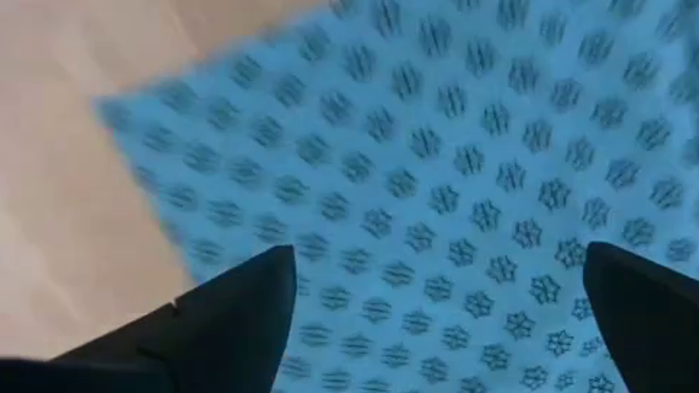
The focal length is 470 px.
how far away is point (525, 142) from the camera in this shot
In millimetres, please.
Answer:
152 mm, roughly.
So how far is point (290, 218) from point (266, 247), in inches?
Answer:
approx 0.5 in
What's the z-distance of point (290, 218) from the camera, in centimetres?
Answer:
Close to 16.0 cm.
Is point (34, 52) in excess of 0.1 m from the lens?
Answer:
Yes.
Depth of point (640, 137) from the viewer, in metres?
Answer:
It's about 0.147 m away.
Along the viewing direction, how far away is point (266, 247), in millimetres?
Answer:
Estimated at 162 mm.
